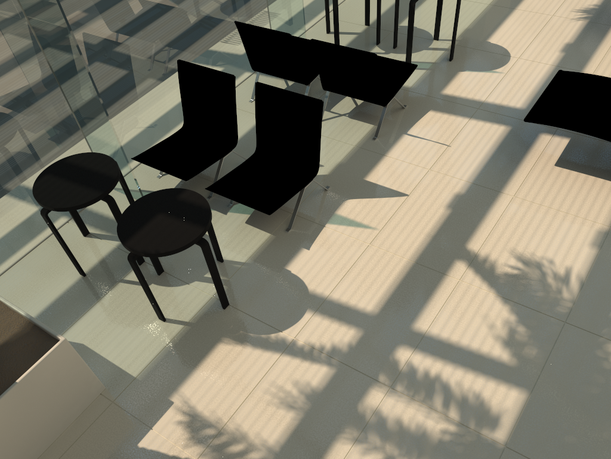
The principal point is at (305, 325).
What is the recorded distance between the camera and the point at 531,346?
3716 millimetres

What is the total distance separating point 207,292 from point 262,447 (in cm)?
147

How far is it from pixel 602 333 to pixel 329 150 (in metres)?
3.05

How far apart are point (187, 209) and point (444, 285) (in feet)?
6.75

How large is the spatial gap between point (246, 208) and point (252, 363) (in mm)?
1719

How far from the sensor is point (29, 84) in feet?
13.7

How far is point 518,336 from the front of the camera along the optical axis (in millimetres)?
3776

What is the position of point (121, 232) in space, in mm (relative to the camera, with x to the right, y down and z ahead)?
(-1303, -666, 3681)

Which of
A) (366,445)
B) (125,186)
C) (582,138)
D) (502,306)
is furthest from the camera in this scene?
(582,138)

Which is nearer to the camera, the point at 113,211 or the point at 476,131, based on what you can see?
the point at 113,211

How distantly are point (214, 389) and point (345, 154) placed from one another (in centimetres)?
283

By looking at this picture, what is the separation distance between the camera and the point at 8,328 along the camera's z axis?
3.46 m

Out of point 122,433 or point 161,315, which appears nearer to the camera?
point 122,433

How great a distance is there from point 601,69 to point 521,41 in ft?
3.33

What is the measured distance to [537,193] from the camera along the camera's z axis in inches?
182

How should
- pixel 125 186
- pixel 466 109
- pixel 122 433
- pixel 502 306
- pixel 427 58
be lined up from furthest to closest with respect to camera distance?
1. pixel 427 58
2. pixel 466 109
3. pixel 125 186
4. pixel 502 306
5. pixel 122 433

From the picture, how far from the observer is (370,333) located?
391cm

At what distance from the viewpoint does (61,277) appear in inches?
180

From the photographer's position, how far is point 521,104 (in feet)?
17.9

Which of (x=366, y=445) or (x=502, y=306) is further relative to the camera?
(x=502, y=306)

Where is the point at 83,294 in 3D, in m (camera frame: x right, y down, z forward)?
(-1.88, -0.27, 4.42)

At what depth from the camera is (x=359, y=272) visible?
168 inches

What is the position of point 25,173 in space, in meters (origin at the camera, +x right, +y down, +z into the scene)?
(-2.39, -1.31, 4.45)
